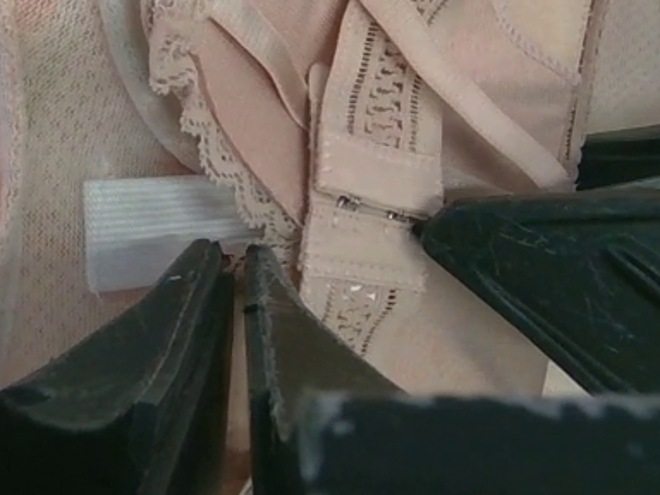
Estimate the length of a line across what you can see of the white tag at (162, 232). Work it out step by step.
True span ≈ 3.3 cm
Endpoints: (84, 237), (247, 228)
Span in the image = √((247 − 84)² + (237 − 228)²) = 163 px
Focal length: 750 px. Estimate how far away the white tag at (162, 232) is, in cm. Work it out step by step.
Depth = focal length × true span ÷ span in the image = 750 × 3.3 ÷ 163 = 15.2 cm
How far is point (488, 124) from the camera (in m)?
0.164
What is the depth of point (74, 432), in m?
0.042
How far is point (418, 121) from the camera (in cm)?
16.1
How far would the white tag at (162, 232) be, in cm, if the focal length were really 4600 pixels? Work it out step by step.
Depth = focal length × true span ÷ span in the image = 4600 × 3.3 ÷ 163 = 93.1 cm
